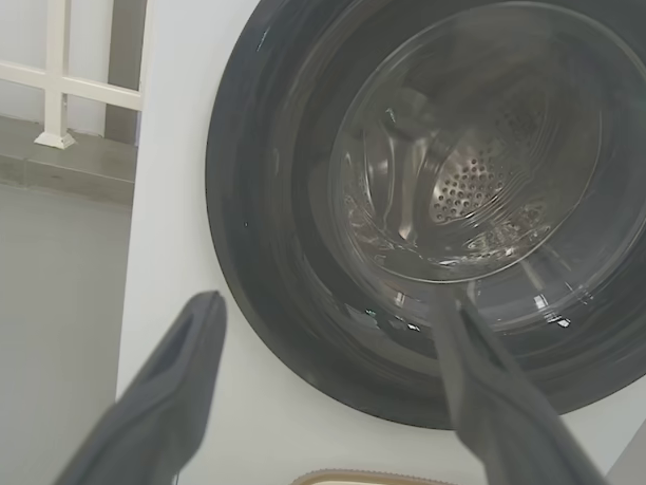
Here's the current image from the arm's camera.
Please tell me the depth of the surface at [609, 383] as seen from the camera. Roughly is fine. 20 inches or so.
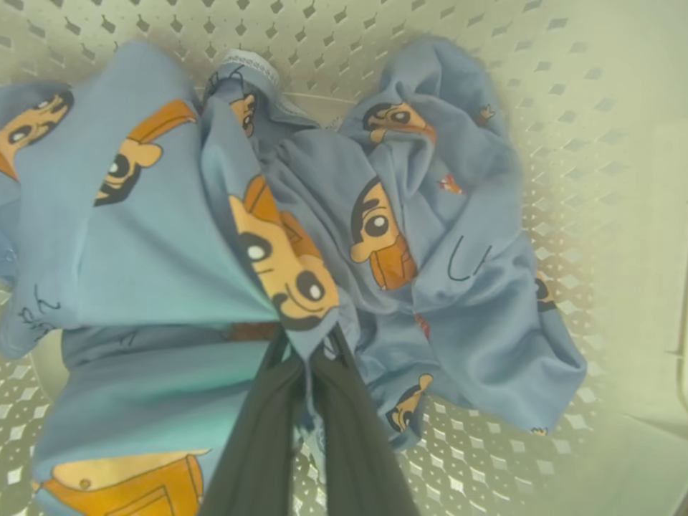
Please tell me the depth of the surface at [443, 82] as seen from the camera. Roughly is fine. 7 inches or so.
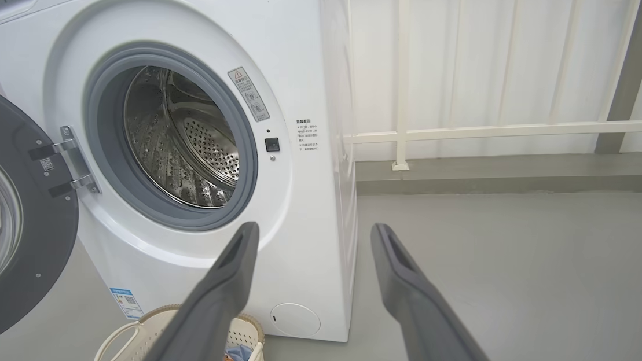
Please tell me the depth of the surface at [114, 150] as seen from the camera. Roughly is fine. 22 inches or so.
